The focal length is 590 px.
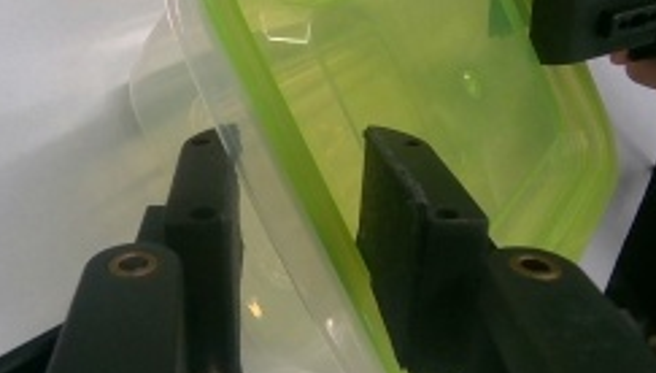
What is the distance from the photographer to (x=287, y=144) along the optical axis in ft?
0.326

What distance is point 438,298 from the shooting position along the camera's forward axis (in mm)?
82

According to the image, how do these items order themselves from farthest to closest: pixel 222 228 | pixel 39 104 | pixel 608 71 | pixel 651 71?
pixel 608 71, pixel 651 71, pixel 39 104, pixel 222 228

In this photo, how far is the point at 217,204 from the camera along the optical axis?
83 millimetres

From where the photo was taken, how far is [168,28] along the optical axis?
0.473 ft

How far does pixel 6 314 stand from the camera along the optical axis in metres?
0.105

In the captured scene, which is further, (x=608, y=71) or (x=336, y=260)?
(x=608, y=71)

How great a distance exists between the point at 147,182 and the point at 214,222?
0.207 ft

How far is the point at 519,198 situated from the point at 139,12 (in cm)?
12.8

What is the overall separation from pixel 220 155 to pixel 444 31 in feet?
0.353

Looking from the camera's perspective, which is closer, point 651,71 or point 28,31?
point 28,31

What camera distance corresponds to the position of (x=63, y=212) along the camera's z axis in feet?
0.393

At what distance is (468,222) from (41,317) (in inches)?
3.28

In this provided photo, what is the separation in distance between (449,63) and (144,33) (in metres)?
0.093

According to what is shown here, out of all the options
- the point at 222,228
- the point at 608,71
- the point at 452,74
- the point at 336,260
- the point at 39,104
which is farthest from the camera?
the point at 608,71

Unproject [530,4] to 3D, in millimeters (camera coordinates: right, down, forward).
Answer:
(65, -59, 199)

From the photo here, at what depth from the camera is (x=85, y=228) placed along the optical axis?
0.400 feet

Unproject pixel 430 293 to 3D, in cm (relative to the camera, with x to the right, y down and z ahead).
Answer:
(1.4, 1.4, 8.1)

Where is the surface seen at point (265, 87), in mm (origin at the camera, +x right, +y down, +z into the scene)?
(-11, -17, 99)

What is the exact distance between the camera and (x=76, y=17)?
0.138m

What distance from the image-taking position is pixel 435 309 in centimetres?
8.2

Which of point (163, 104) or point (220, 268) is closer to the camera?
point (220, 268)

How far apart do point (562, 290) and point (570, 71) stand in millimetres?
149
